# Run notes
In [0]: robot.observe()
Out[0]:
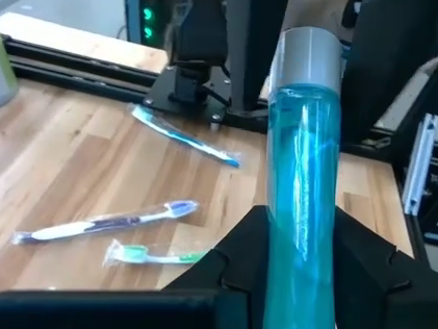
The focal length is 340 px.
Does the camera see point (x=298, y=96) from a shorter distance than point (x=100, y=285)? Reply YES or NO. YES.
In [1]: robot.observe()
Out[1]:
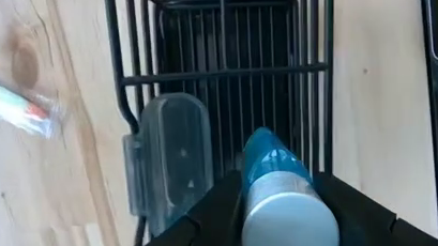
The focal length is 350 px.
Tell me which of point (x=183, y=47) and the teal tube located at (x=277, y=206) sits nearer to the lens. I'd say the teal tube located at (x=277, y=206).
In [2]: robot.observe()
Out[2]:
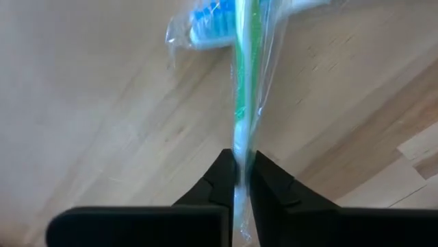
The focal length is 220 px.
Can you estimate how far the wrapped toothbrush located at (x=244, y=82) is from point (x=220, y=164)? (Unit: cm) Best guess: 4 centimetres.
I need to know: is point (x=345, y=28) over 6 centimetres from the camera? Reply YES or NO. YES.
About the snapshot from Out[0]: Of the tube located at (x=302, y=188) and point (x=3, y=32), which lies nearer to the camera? The tube located at (x=302, y=188) is nearer.
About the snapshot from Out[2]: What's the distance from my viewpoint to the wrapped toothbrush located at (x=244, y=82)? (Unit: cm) It's 9 centimetres away.
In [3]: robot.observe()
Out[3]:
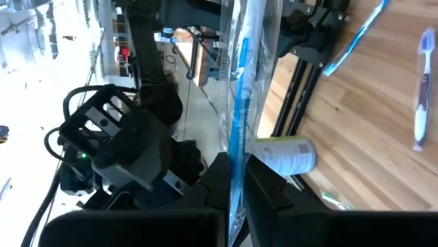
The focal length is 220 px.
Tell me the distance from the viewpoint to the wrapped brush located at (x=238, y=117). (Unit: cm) 9 centimetres from the camera.
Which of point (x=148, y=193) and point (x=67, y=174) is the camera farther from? point (x=67, y=174)
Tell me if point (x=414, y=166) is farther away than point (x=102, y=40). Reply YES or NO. NO.
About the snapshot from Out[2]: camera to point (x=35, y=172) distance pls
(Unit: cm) It's roughly 12 centimetres from the lens.
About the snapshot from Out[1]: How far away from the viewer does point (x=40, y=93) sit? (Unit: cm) Close to 23 centimetres.
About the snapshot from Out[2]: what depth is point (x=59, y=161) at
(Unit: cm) I'd say 11 centimetres.
